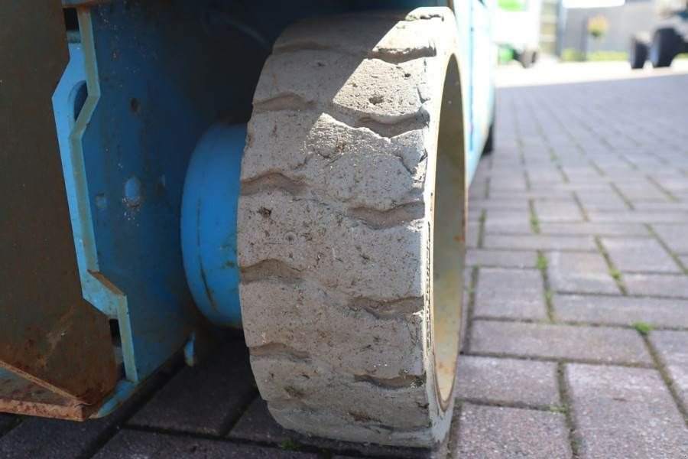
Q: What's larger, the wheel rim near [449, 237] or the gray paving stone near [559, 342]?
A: The wheel rim.
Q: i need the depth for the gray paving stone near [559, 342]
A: 105.8 centimetres.
